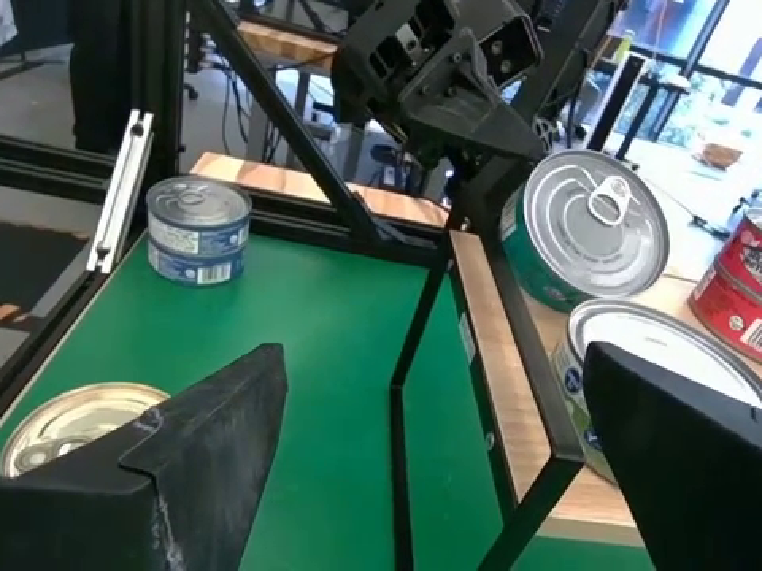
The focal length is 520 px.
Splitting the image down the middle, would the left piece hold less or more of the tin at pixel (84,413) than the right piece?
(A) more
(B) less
A
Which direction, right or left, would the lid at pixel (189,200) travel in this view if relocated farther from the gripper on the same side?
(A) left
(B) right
A
